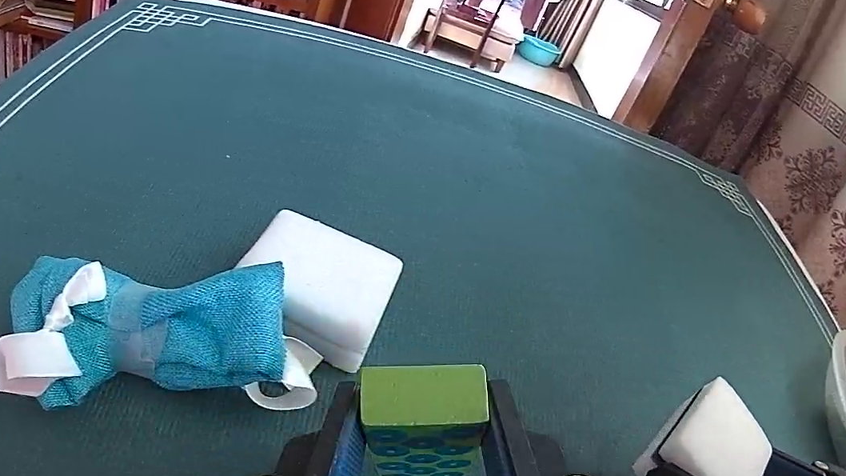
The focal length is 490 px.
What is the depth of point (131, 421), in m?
0.144
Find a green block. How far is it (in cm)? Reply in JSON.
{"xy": [425, 417], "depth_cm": 10.6}
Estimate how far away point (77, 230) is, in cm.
19.1
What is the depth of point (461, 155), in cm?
34.6
